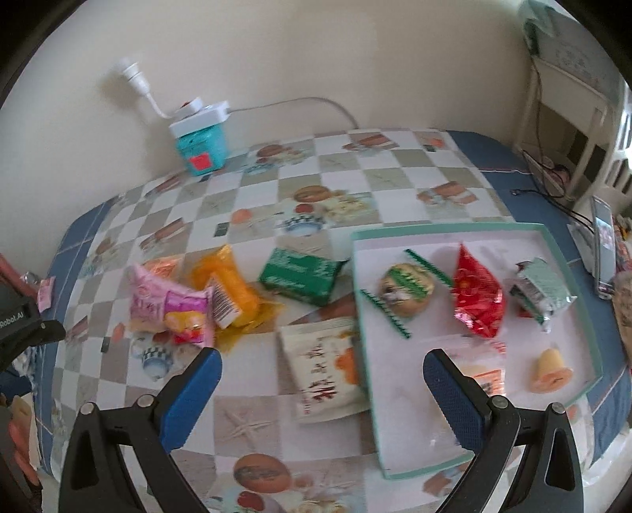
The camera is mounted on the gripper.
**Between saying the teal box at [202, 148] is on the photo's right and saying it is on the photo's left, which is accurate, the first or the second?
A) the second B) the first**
A

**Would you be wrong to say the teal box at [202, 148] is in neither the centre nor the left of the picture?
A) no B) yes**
B

